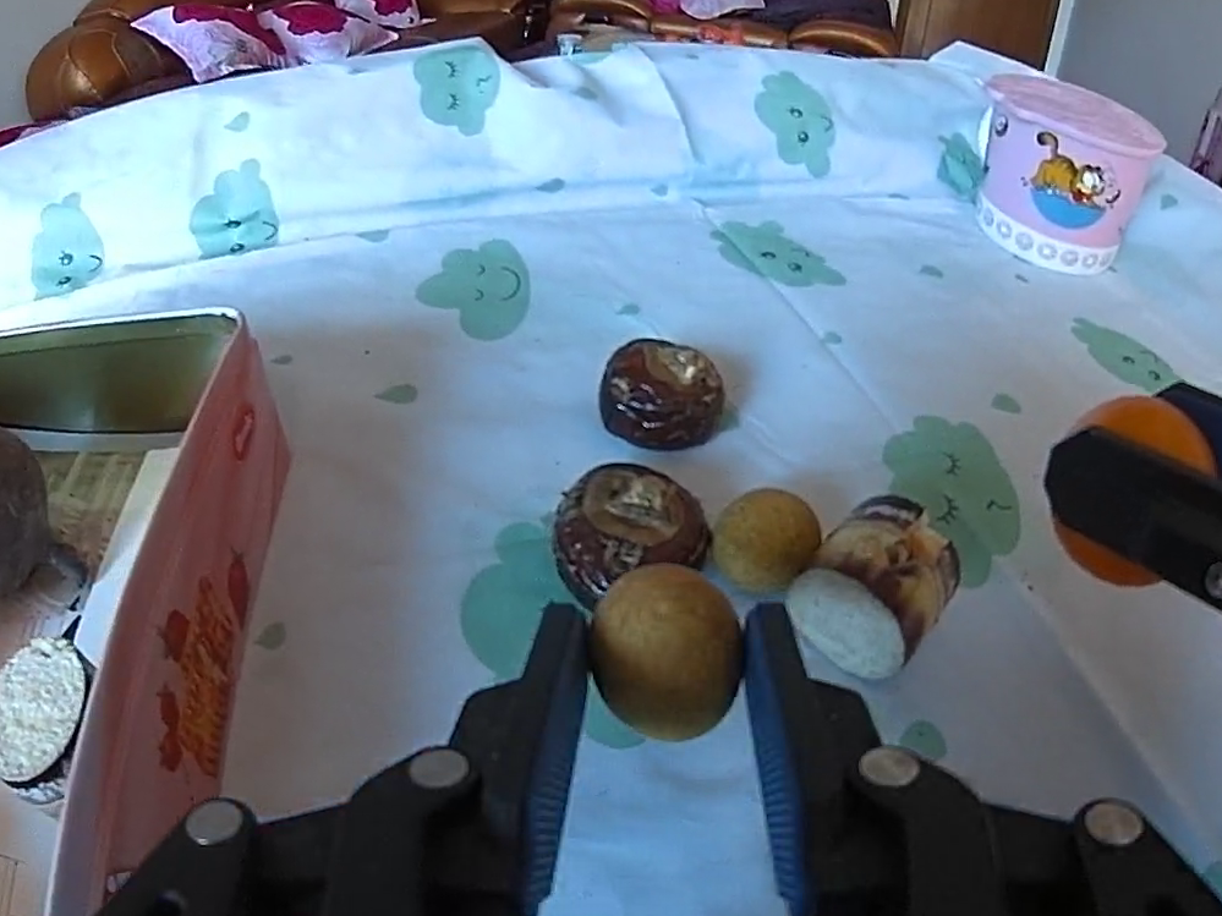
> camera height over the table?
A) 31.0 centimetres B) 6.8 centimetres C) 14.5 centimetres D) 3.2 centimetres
C) 14.5 centimetres
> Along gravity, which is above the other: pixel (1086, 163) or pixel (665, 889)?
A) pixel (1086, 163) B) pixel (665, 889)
A) pixel (1086, 163)
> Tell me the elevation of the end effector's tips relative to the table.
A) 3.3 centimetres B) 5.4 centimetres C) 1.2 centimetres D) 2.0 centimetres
A) 3.3 centimetres
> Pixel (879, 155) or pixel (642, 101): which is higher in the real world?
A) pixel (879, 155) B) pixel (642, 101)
B) pixel (642, 101)
